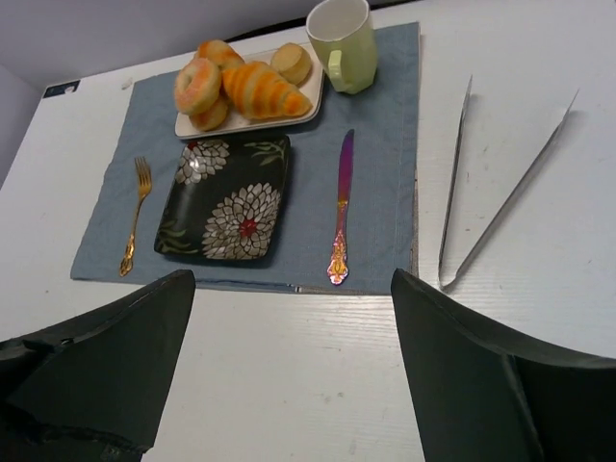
left/right distance from the fingertips to the croissant at column 262, row 95
Report lengths in centimetres. Reply in plain English.
Answer: Should be 6.2cm to the left.
Need the left-right offset of the dark flowered plate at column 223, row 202 wrt the fingertips. Report lengths in centimetres. Reply in plain English.
Answer: I'd say 12.0cm to the left.
How far past the fingertips, in the pointing direction, is the croissant at column 262, row 95? Report lengths in centimetres. Reply in plain English.
Answer: 41.2cm along the approach axis.
how far away is the dark flowered plate from the camera in this shot
Report lengths in centimetres. Reply in plain English.
Answer: Depth: 55.4cm.
